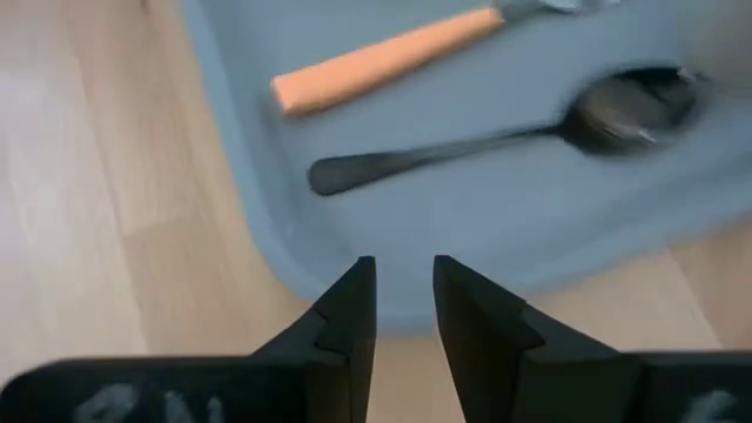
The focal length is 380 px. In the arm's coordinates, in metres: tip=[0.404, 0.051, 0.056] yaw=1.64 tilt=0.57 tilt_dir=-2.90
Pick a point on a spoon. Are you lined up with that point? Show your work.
Spoon: at (516, 134)
Spot straight below the gripper: (414, 281)
Gap right in the image ≈ 0.048 m
Gap up in the image ≈ 0.068 m
Image right, in the arm's axes = (cos(yaw), sin(yaw)) = (cos(1.64), sin(1.64)) = (-0.069, 0.998)
Image up, in the arm's axes = (-sin(yaw), cos(yaw)) = (-0.998, -0.069)
Move = gap right × image right + gap up × image up = 0.048 × (-0.069, 0.998) + 0.068 × (-0.998, -0.069) = (-0.071, 0.043) m
New position = tip + move = (0.404, 0.051) + (-0.071, 0.043) = (0.333, 0.094) m
Distance to move = √((-0.071)² + 0.043²) = 0.083 m
Lined up (within 0.02 m)? 0.083 ≥ 0.02, so no
